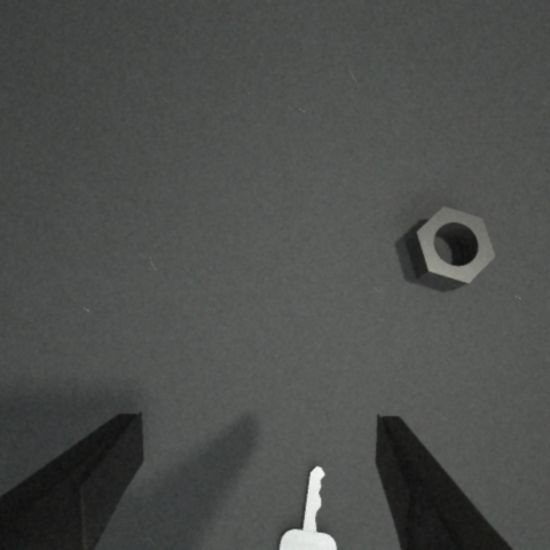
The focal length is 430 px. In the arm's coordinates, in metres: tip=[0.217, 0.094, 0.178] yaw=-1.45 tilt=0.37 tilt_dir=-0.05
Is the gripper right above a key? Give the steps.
Key: at (308, 529)
Where the gripper would land: (263, 408)
Offset right in the picture ≈ 0.024 m
Offset up in the picture ≈ -0.056 m
Picture right, in the arm's axes = (cos(yaw), sin(yaw)) = (cos(-1.45), sin(-1.45)) = (0.121, -0.993)
Picture up, in the arm's axes = (-sin(yaw), cos(yaw)) = (0.993, 0.121)
Move = offset right × picture right + offset up × picture up = 0.024 × (0.121, -0.993) + (-0.056) × (0.993, 0.121) = (-0.053, -0.031) m
Goal = tip + move = (0.217, 0.094) + (-0.053, -0.031) = (0.164, 0.063) m
Length of the move = √((-0.053)² + (-0.031)²) = 0.061 m
Lined up (within 0.02 m)? 0.061 ≥ 0.02, so no
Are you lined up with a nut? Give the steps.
Nut: at (468, 243)
Where the gripper would land: (263, 408)
Offset right in the picture ≈ 0.113 m
Offset up in the picture ≈ 0.091 m
Picture right, in the arm's axes = (cos(yaw), sin(yaw)) = (cos(-1.45), sin(-1.45)) = (0.121, -0.993)
Picture up, in the arm's axes = (-sin(yaw), cos(yaw)) = (0.993, 0.121)
Move = offset right × picture right + offset up × picture up = 0.113 × (0.121, -0.993) + 0.091 × (0.993, 0.121) = (0.104, -0.101) m
Goal = tip + move = (0.217, 0.094) + (0.104, -0.101) = (0.321, -0.007) m
Length of the move = √(0.104² + (-0.101)²) = 0.145 m
Lined up (within 0.02 m)? 0.145 ≥ 0.02, so no
